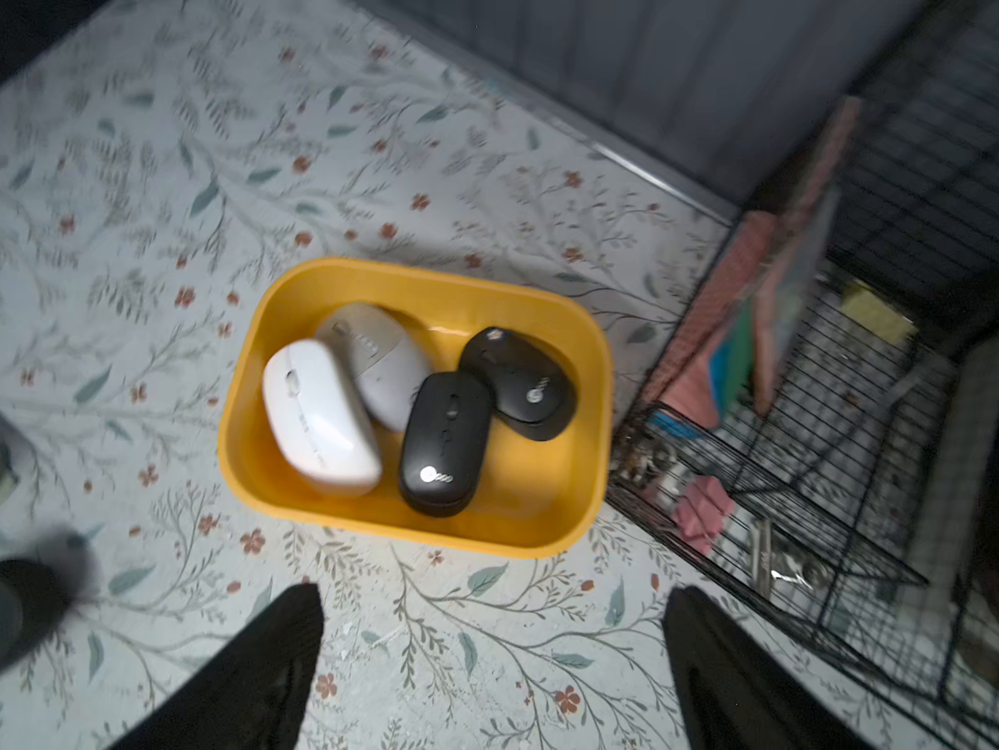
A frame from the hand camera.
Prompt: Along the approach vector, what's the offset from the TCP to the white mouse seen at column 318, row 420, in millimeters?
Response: 167 millimeters.

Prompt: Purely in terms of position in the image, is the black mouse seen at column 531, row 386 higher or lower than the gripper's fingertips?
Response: Higher.

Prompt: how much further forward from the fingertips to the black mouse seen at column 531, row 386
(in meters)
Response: 0.208 meters.

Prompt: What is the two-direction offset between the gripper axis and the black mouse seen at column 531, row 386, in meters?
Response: 0.022 meters right, 0.061 meters down.

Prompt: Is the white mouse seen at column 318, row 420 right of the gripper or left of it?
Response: Left.

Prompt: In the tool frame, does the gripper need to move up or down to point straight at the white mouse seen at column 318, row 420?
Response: Down.

